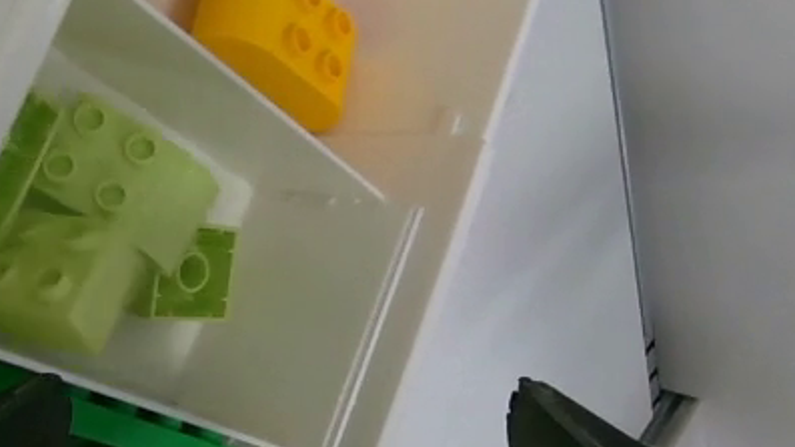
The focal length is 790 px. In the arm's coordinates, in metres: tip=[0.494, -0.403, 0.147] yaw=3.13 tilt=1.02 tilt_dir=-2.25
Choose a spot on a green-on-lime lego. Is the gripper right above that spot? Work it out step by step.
Green-on-lime lego: pixel (109, 169)
Spot straight below the gripper: (67, 339)
Gap right in the image ≈ 0.018 m
Gap up in the image ≈ 0.044 m
Image right, in the arm's axes = (cos(yaw), sin(yaw)) = (cos(3.13), sin(3.13)) = (-1.000, 0.012)
Image up, in the arm's axes = (-sin(yaw), cos(yaw)) = (-0.012, -1.000)
Move = gap right × image right + gap up × image up = 0.018 × (-1.000, 0.012) + 0.044 × (-0.012, -1.000) = (-0.019, -0.044) m
Goal = tip + move = (0.494, -0.403) + (-0.019, -0.044) = (0.475, -0.447) m
Length of the move = √((-0.019)² + (-0.044)²) = 0.048 m
Lined up (within 0.02 m)? 0.048 ≥ 0.02, so no
